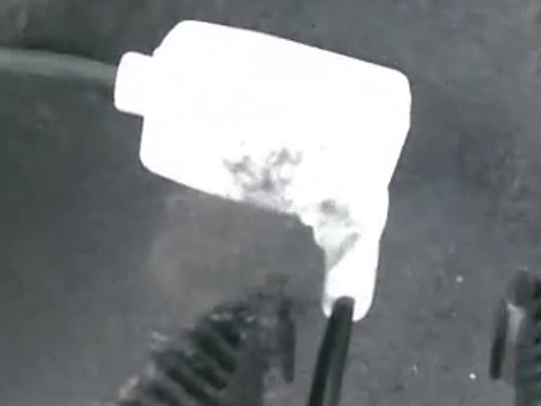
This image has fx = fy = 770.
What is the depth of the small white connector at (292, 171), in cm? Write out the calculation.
Actual size: about 5.5 cm
Endpoints: (142, 134), (388, 196)
Size in the image = sqrt((388 - 142)^2 + (196 - 134)^2) = 254 px
Depth = focal length * actual size / size in the image = 770 * 5.5 / 254 = 16.7 cm
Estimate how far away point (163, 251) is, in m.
0.18
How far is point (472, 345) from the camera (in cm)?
19.3
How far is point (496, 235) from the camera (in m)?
0.18
